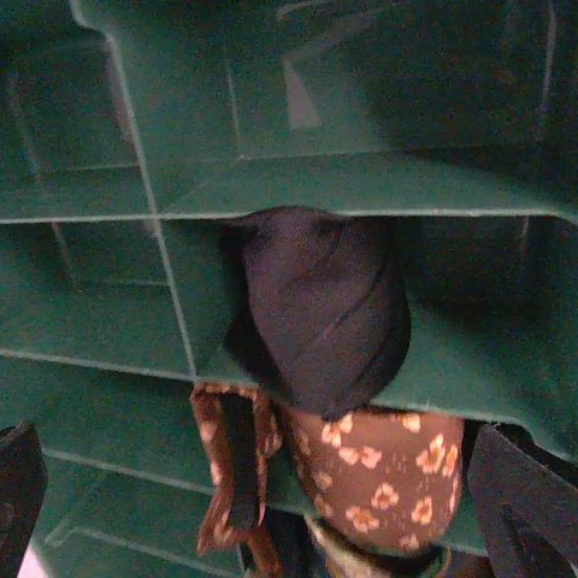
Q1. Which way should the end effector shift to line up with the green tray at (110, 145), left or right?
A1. Left.

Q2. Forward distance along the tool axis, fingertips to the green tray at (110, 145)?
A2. 13.9 centimetres.

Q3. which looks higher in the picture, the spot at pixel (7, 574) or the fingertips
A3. The fingertips.

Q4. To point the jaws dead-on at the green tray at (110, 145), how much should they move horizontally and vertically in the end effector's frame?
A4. Left: 6.6 centimetres and up: 4.1 centimetres.

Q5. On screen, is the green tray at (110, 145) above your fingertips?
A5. Yes.

